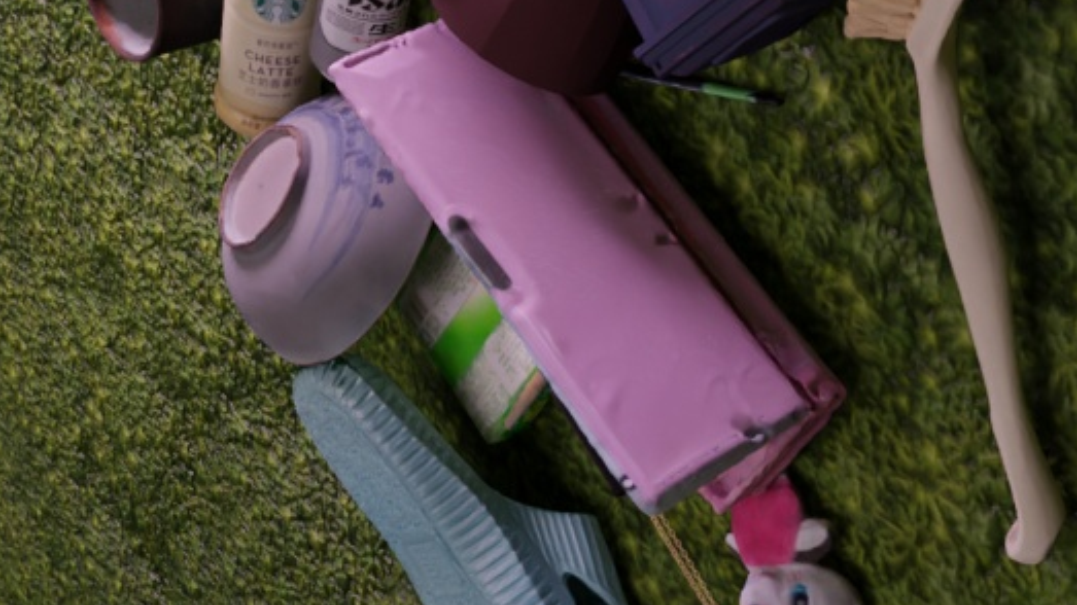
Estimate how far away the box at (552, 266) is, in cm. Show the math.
Edges: (405, 32), (738, 462)
Physical size ≈ 22.6 cm
Size in the image = √((738 - 405)² + (462 - 32)²) = 544 px
Focal length ≈ 1890 px
Distance = focal length × physical size / size in the image = 1890 × 22.6 / 544 = 78.5 cm
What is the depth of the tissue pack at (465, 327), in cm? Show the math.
Edges: (420, 256), (524, 422)
Physical size ≈ 9.6 cm
Size in the image = √((524 - 420)² + (422 - 256)²) = 196 px
Distance = focal length × physical size / size in the image = 1890 × 9.6 / 196 = 92.6 cm
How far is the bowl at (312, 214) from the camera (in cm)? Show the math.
Edges: (247, 145), (374, 324)
Physical size ≈ 10.8 cm
Size in the image = √((374 - 247)² + (324 - 145)²) = 219 px
Distance = focal length × physical size / size in the image = 1890 × 10.8 / 219 = 93.2 cm
